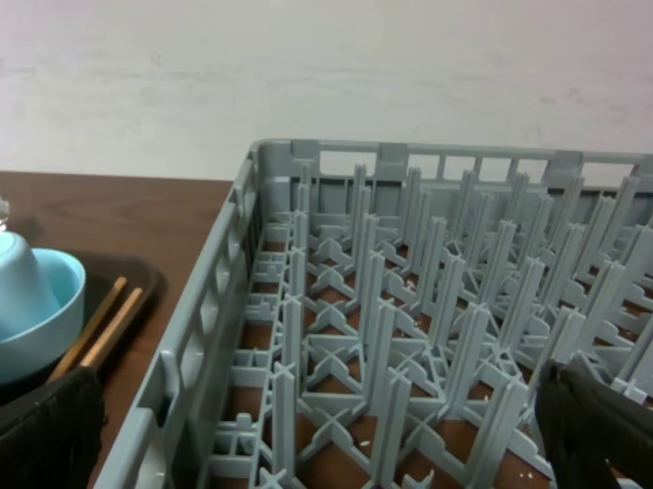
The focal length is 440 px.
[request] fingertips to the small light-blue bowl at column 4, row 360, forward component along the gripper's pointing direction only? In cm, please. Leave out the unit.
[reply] 14.9
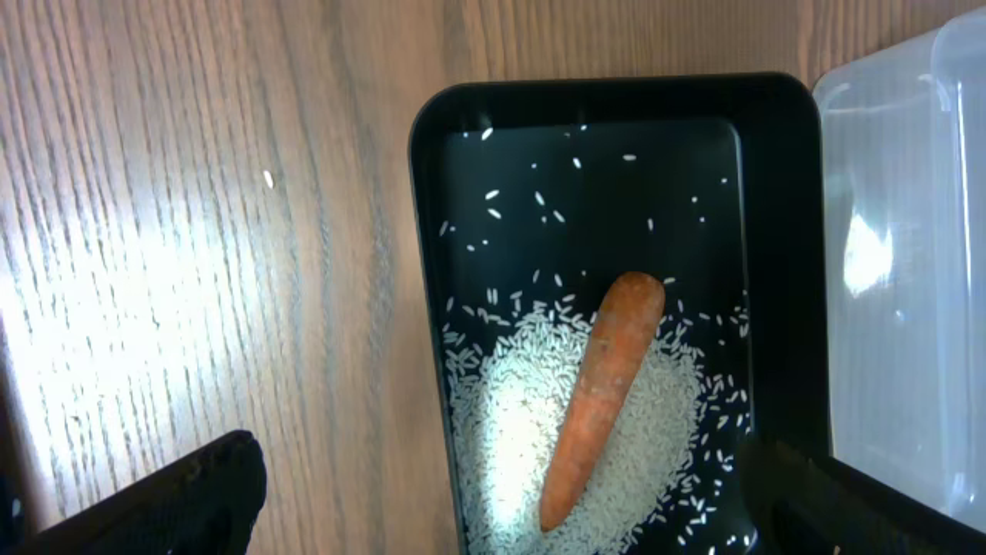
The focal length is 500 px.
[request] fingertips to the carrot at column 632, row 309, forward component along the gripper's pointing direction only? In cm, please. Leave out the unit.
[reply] 12.4
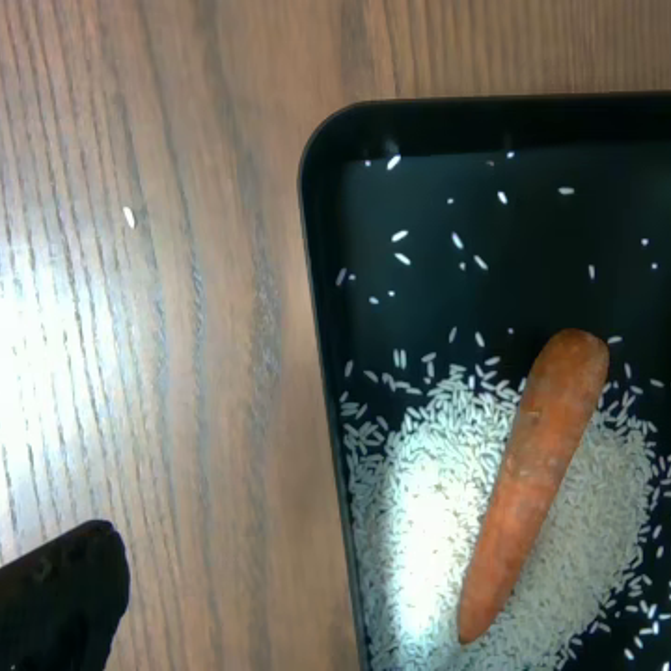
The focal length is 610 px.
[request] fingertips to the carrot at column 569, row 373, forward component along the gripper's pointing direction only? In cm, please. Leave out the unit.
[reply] 12.3
